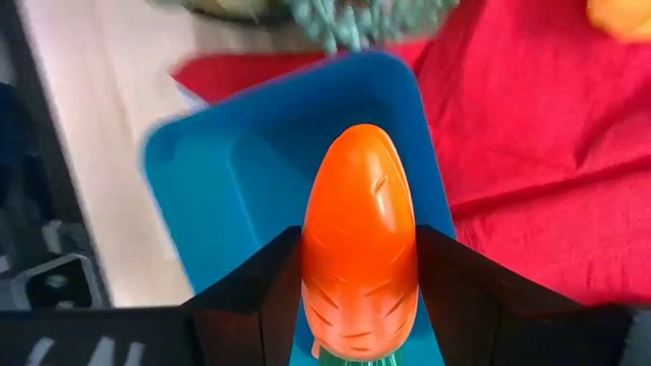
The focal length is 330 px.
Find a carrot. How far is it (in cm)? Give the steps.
Position in the image: (360, 270)
Edges: (303, 246), (414, 241)
Size in the image = √((414 - 303)² + (246 - 241)²) = 111 px
Physical size ≈ 3.1 cm
Distance from the camera = focal length · physical size / size in the image = 330 · 3.1 / 111 = 9.2 cm
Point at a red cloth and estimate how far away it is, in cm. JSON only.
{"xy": [536, 86], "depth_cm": 18.5}
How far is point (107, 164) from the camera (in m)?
0.226
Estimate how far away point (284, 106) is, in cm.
18.1
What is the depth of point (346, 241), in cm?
8.7
